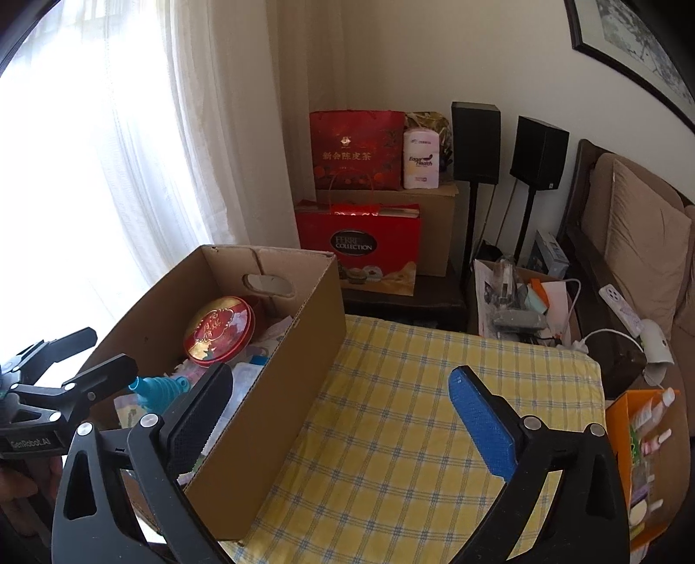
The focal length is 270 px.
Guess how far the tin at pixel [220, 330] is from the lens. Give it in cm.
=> Approximately 33 centimetres.
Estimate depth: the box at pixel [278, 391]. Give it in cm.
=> Looks like 23 centimetres.
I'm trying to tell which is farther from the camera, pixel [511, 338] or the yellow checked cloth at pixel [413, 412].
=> Pixel [511, 338] is farther.
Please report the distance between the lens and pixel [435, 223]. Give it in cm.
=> Roughly 68 centimetres.
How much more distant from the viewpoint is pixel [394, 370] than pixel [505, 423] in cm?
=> Just about 30 centimetres.
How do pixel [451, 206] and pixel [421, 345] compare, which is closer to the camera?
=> Going with pixel [421, 345].
